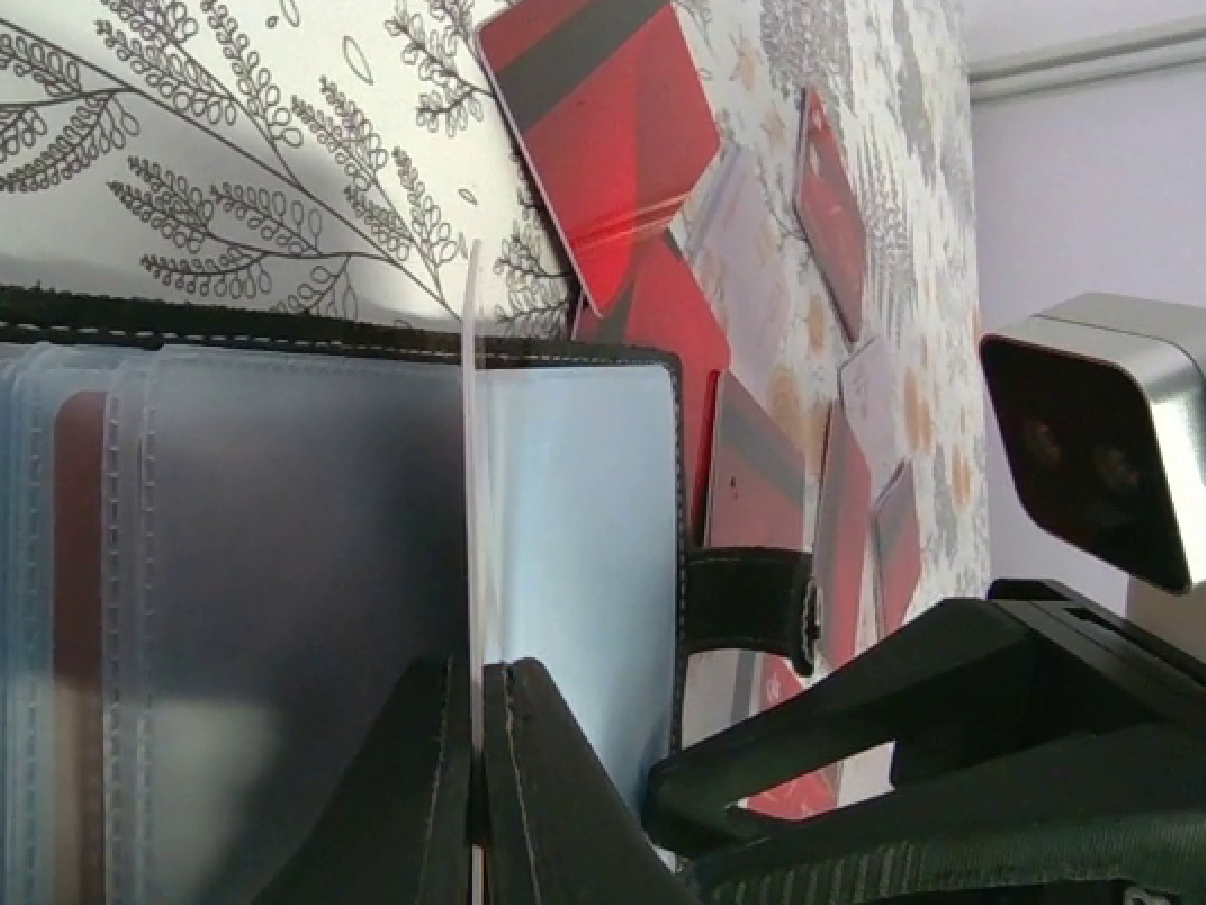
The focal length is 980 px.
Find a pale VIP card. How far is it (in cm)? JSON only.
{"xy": [871, 374], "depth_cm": 38.9}
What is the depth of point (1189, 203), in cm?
73.0
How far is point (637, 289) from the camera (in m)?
0.193
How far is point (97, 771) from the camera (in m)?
0.072
